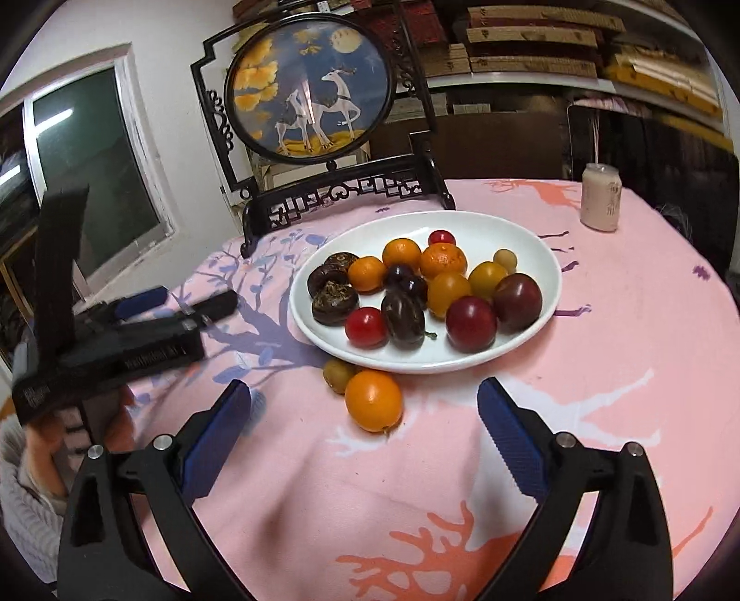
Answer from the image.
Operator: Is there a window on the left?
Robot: Yes, there is.
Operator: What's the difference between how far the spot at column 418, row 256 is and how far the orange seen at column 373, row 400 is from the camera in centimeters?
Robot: 11 cm
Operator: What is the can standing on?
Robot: The can is standing on the table with the pink patterned cloth.
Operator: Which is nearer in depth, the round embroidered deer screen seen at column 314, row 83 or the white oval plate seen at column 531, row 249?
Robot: The white oval plate
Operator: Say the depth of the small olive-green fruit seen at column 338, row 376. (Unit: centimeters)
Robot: 19 cm
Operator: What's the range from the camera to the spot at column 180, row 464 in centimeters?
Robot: 5 cm
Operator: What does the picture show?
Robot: A white plate of assorted fruits and vegetables sits on a pink patterned cloth, with a round deer screen behind it and gripper jaws in front.
